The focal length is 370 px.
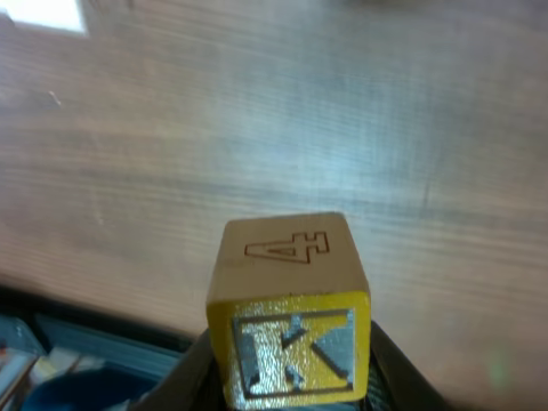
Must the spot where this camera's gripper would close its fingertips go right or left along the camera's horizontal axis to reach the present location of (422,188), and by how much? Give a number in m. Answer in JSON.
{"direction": "right", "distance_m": 0.065}

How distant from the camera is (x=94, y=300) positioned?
0.326 meters

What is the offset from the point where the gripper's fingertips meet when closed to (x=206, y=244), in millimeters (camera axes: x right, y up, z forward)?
(-48, 9, 143)

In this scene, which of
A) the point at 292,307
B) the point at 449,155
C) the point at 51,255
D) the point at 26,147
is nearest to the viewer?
the point at 292,307

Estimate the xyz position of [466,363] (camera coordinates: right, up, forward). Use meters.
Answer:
(0.136, -0.111, 0.252)

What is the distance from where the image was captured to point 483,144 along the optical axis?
0.148 metres

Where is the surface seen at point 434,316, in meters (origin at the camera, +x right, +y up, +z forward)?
(0.101, -0.070, 0.227)

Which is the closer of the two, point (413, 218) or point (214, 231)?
point (413, 218)

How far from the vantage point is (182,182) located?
0.206 meters

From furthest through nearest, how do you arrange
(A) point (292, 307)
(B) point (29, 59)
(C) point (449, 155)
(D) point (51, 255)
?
(D) point (51, 255) → (B) point (29, 59) → (C) point (449, 155) → (A) point (292, 307)

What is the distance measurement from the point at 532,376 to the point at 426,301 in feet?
0.346

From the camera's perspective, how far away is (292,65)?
148 millimetres

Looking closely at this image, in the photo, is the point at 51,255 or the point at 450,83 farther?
the point at 51,255

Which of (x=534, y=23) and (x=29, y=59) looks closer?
(x=534, y=23)

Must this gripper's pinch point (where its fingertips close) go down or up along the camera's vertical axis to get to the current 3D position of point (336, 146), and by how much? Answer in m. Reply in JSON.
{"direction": "up", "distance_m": 0.061}

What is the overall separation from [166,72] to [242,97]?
0.035 metres

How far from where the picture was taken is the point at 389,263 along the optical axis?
0.207 metres

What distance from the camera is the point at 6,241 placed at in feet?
0.973

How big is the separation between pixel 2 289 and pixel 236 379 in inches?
14.48

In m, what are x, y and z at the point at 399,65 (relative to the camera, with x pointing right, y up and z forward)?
(0.047, 0.053, 0.137)

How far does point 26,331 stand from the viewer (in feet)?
1.126

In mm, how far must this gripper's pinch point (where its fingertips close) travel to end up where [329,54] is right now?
105

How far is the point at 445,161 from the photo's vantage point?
0.158 m

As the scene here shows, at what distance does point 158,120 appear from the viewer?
0.183 metres

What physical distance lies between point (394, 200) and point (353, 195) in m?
0.020

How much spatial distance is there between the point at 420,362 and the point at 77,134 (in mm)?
270

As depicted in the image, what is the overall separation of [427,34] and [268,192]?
103 millimetres
